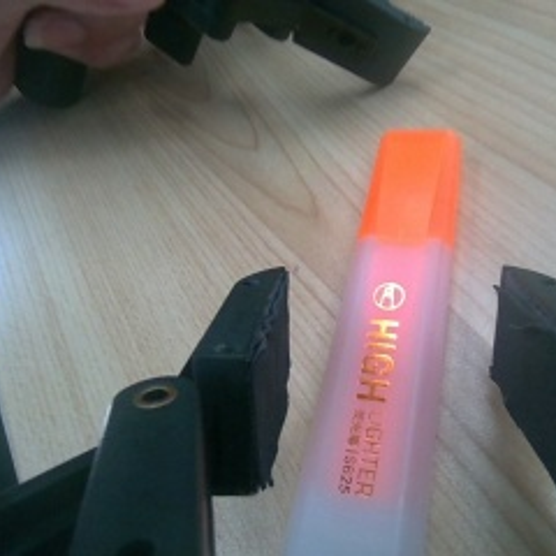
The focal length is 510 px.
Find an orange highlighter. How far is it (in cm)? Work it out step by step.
Pixel: (394, 357)
Endpoints: (334, 338), (443, 350)
Size in pixels = sqrt((443 - 334)**2 + (350 - 338)**2) = 110 px
True size ~ 2.4 cm
Depth = focal length * true size / size in pixels = 510 * 2.4 / 110 = 11.1 cm
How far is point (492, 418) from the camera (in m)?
0.11
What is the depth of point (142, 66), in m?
0.21
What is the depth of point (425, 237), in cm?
12.0
